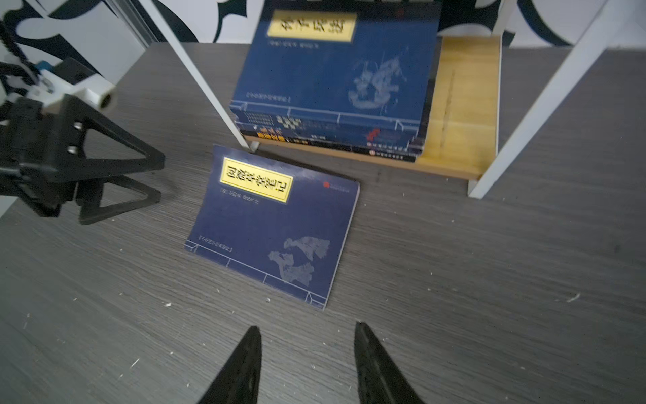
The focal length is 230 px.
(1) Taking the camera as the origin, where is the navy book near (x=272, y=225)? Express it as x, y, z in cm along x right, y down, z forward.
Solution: (-4.2, 2.3, 26.2)
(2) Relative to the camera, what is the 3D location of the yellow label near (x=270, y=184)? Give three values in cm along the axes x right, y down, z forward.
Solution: (-4.7, -2.3, 27.5)
